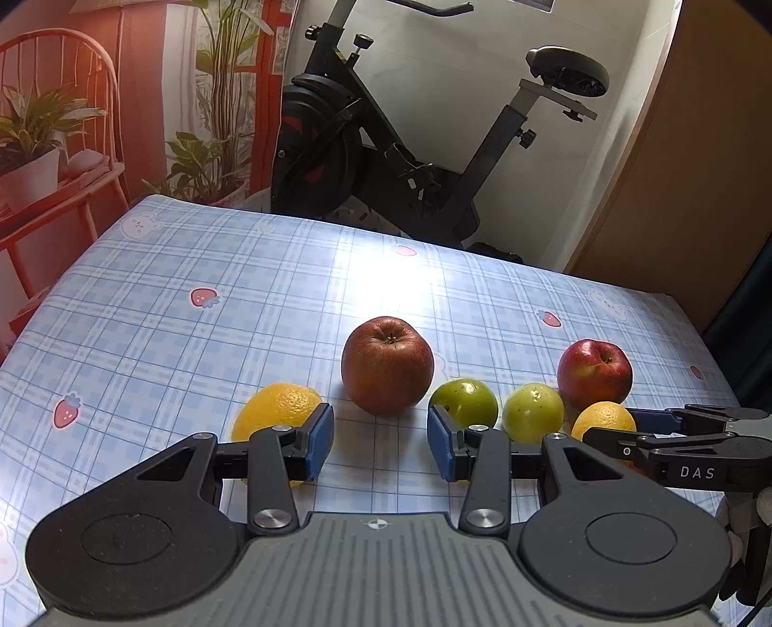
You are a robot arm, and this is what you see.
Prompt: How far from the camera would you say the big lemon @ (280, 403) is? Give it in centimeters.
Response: 18.6cm.

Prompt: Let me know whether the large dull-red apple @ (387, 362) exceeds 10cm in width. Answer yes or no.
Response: No.

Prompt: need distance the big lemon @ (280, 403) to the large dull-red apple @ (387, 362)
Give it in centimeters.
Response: 7.5cm.

